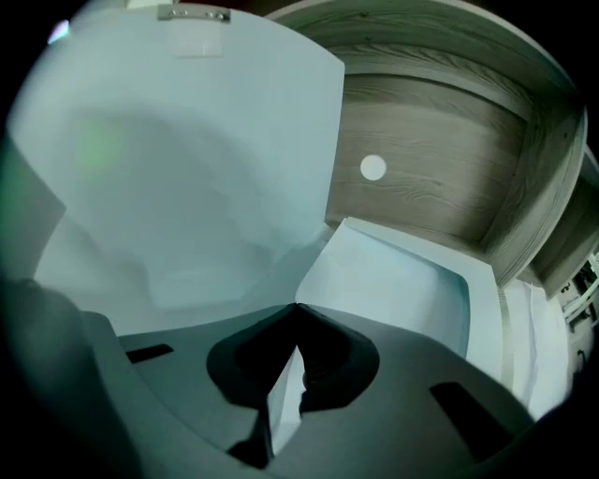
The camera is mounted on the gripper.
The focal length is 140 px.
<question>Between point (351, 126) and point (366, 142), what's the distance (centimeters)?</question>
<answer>3.9</answer>
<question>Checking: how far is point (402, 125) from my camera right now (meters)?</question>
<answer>0.166</answer>
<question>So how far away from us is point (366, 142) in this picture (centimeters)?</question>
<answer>21.4</answer>
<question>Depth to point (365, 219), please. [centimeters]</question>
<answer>31.3</answer>
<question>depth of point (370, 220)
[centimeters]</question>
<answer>30.9</answer>
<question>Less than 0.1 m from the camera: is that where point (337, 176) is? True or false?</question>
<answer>False.</answer>
